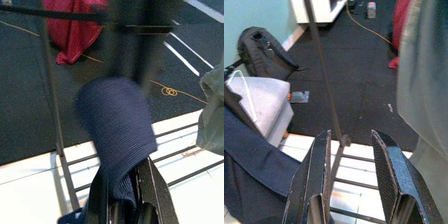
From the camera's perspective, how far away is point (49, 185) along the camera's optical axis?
2.643 ft

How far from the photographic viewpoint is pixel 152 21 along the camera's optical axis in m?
0.090

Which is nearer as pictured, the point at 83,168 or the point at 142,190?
the point at 142,190

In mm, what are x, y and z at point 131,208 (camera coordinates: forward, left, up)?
(71, -7, -36)

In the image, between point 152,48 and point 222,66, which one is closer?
point 152,48

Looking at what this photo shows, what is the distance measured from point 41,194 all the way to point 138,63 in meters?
0.832

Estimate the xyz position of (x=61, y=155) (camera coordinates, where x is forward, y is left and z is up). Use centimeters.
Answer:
(80.8, 21.4, -18.5)

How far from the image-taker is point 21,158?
85.7 cm

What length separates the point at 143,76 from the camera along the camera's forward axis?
106mm

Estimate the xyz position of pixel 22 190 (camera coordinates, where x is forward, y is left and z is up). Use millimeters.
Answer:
(778, 370, -328)

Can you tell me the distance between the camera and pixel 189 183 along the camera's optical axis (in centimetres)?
90.4

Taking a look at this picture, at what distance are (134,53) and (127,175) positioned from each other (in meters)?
0.060

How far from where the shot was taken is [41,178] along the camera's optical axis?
819 millimetres

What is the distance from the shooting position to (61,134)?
70.2 centimetres

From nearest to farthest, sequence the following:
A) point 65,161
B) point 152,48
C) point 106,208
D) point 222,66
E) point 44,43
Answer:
point 106,208
point 152,48
point 222,66
point 44,43
point 65,161

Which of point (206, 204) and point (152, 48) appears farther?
point (206, 204)

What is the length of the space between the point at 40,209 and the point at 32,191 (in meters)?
0.081

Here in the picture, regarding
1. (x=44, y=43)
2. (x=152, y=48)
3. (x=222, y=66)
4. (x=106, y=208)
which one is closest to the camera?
(x=106, y=208)

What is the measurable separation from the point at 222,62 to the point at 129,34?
27.6 centimetres

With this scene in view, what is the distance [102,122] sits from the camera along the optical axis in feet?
0.254

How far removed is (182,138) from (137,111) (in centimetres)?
106.4

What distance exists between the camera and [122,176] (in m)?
0.072

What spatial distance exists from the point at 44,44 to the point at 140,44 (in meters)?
0.447
